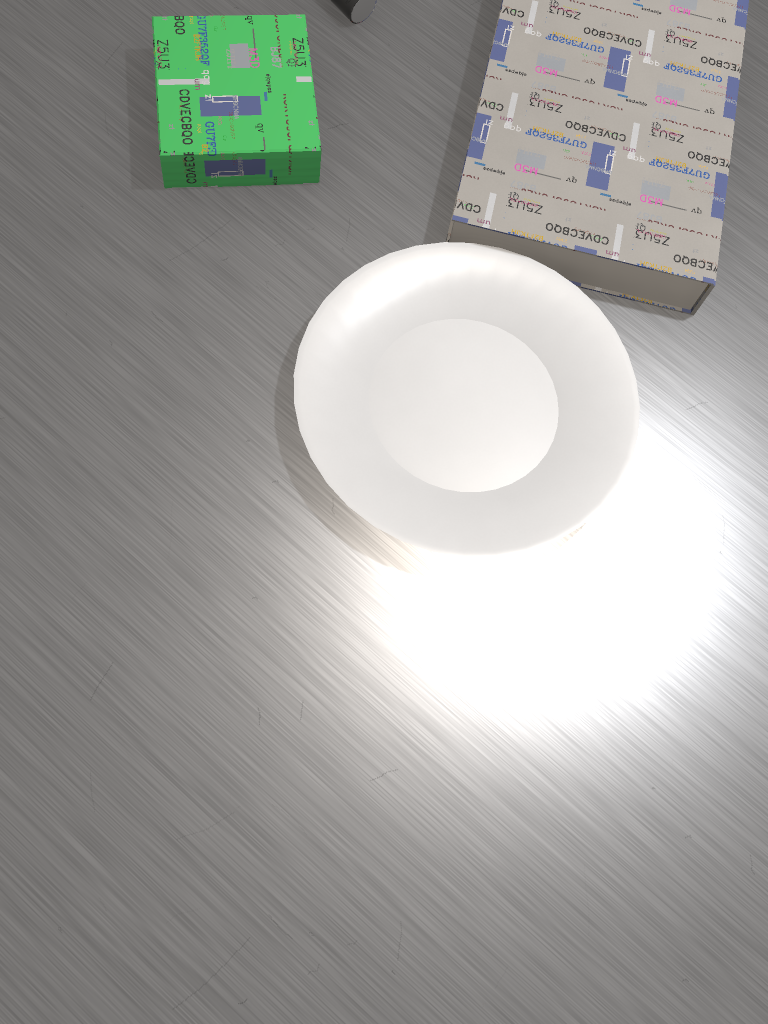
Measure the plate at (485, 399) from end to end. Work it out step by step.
Actual size ≈ 15.6 cm
Endpoints: (294, 399), (638, 399)
Apparent size = 638 - 294 = 344 px
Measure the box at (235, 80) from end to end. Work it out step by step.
Actual size ≈ 8.7 cm
Endpoints: (234, 15), (239, 185)
Apparent size = √((239 - 234)² + (185 - 15)²) = 170 px
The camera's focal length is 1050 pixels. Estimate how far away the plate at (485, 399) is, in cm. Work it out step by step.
Depth = focal length · actual size / apparent size = 1050 · 15.6 / 344 = 47.6 cm
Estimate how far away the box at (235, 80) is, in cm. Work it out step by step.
Depth = focal length · actual size / apparent size = 1050 · 8.7 / 170 = 53.7 cm
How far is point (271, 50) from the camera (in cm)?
51.6
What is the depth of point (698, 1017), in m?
0.406
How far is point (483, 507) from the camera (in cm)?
46.2
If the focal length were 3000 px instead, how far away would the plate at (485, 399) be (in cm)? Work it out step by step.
Depth = focal length · actual size / apparent size = 3000 · 15.6 / 344 = 136.0 cm
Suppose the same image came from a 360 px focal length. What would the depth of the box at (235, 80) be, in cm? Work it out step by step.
Depth = focal length · actual size / apparent size = 360 · 8.7 / 170 = 18.4 cm
